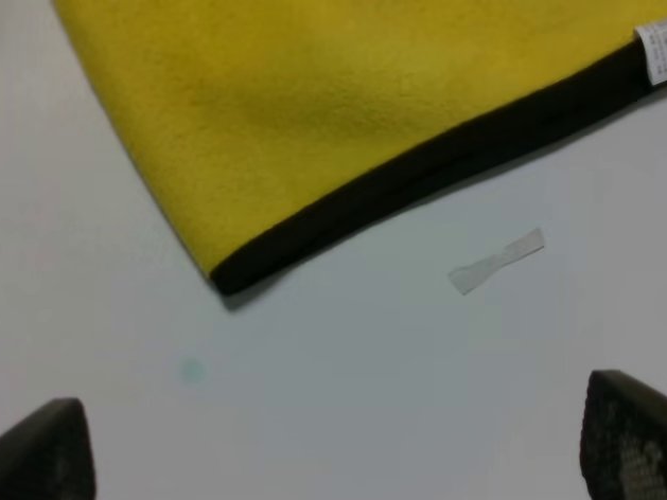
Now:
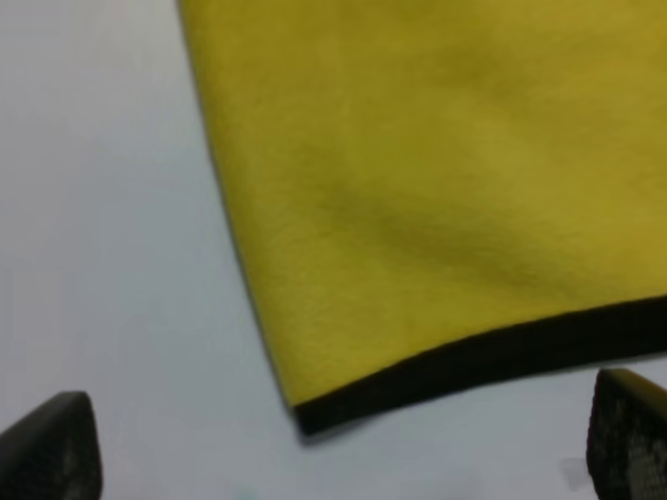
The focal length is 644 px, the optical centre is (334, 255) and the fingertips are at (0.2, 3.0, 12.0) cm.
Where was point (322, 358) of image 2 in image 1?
[221, 226]
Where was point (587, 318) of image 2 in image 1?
[437, 143]
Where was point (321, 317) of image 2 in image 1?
[213, 194]
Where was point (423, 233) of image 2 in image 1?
[281, 104]
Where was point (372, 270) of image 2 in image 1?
[249, 148]
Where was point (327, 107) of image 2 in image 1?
[174, 16]
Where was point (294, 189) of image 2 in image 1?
[164, 92]
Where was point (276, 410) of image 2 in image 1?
[199, 286]
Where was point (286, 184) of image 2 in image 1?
[157, 90]
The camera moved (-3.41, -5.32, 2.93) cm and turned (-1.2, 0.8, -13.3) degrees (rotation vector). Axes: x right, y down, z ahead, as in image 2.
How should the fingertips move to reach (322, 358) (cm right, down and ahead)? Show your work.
In image 1: (221, 226)
Lens distortion: small
Without the rotation = (221, 226) rotated by (1.2, -0.8, 13.3) degrees = (223, 186)
Disparity in y = 186 - 358 = -172 px
Pixels from centre = 186 - 255 = -69 px
Depth = (focal length * move down - pixels from centre * move ahead) / disparity = (644 * (-5.32) - (-69) * 2.93) / (-172) = (-3426.08 - (-202.17)) / (-172) = -3223.91 / (-172) = 18.7 cm
Right of the camera = (x - centre x) * depth / focal length = (322 - 334) * 18.7 / 644 = -0.3 cm
Down from the camera = (y - centre y) * depth / focal length = (358 - 255) * 18.7 / 644 = 3.0 cm
Offset = (right, down, depth) - fingertips = (-0.3, 3.0, 18.7) - (0.2, 3.0, 12.0) = (-0.5, 0.0, 6.7) cm
Between the fingers? no
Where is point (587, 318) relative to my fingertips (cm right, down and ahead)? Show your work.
In image 1: (437, 143)
Lens distortion: small
Without the rotation = (437, 143) rotated by (1.2, -0.8, 13.3) degrees = (453, 155)
Disparity in y = 155 - 318 = -163 px
Pixels from centre = 155 - 255 = -100 px
Depth = (focal length * move down - pixels from centre * move ahead) / disparity = (644 * (-5.32) - (-100) * 2.93) / (-163) = (-3426.08 - (-293)) / (-163) = -3133.08 / (-163) = 19.2 cm
Right of the camera = (x - centre x) * depth / focal length = (587 - 334) * 19.2 / 644 = 7.5 cm
Down from the camera = (y - centre y) * depth / focal length = (318 - 255) * 19.2 / 644 = 1.9 cm
Offset = (right, down, depth) - fingertips = (7.5, 1.9, 19.2) - (0.2, 3.0, 12.0) = (7.3, -1.1, 7.2) cm
Between the fingers? no
